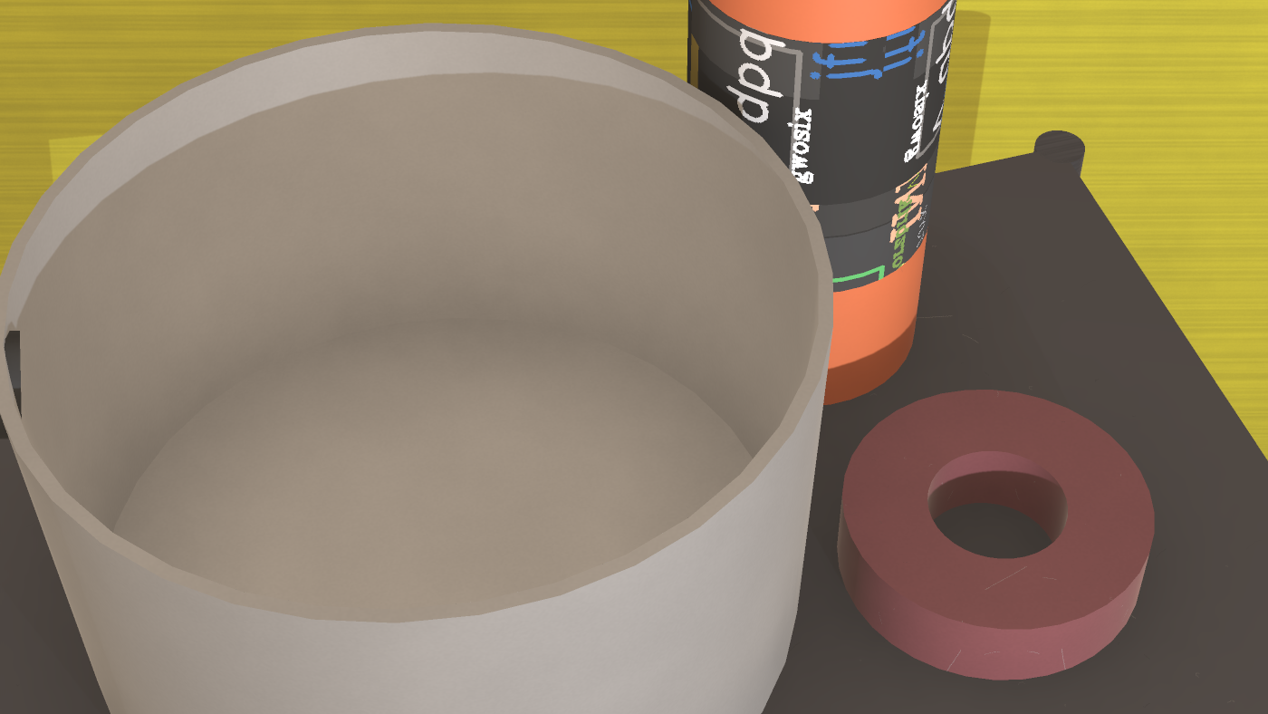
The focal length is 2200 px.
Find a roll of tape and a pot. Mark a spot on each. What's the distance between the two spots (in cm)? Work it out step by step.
Roll of tape: pixel (970, 590), depth ≈ 48.8 cm
Pot: pixel (424, 385), depth ≈ 55.1 cm
Offset across the image ≈ 13.5 cm
Depth offset = 55.1 - 48.8 = 6.3 cm
Straight-line distance = sqrt(offset across the image^2 + depth offset^2) = sqrt(13.5^2 + 6.3^2) = 14.9 cm
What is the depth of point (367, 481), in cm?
53.0
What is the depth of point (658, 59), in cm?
93.6
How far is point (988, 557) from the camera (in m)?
0.49
